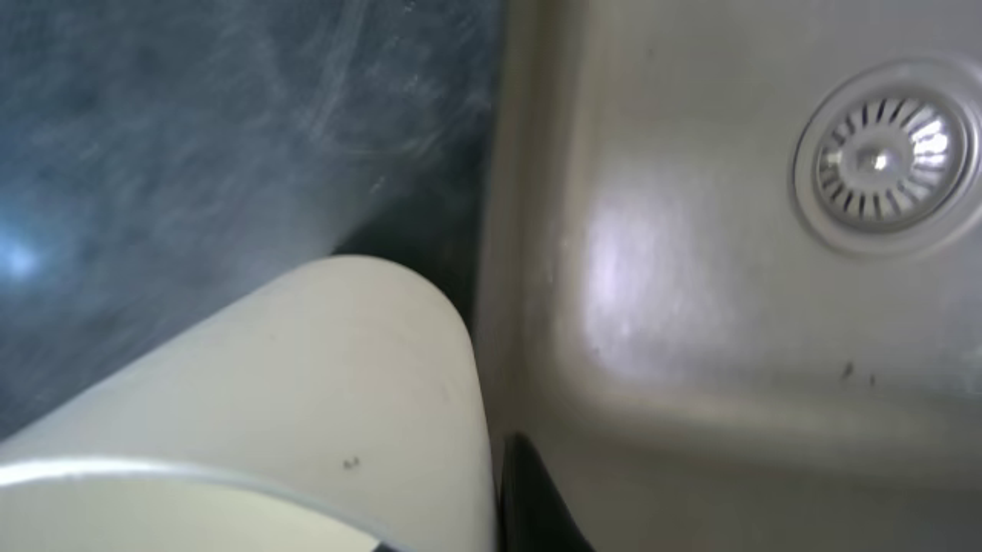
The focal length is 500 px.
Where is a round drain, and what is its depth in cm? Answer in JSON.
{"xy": [884, 158], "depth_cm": 30.7}
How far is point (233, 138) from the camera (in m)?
0.132
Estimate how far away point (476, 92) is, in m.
0.122
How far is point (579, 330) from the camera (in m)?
0.341
